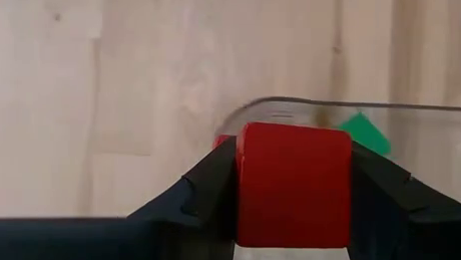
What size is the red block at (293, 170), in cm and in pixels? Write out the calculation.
Actual span: about 2.9 cm
Edge pixels: (292, 247), (294, 127)
Apparent span = sqrt((294 - 292)^2 + (247 - 127)^2) = 120 px
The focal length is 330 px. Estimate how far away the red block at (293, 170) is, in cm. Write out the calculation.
Distance from the camera = focal length * actual span / apparent span = 330 * 2.9 / 120 = 8.0 cm
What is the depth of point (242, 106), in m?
0.261
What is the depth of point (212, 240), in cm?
6.7
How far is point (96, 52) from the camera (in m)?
0.258
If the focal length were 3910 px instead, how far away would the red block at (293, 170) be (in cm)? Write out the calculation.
Distance from the camera = focal length * actual span / apparent span = 3910 * 2.9 / 120 = 94.5 cm
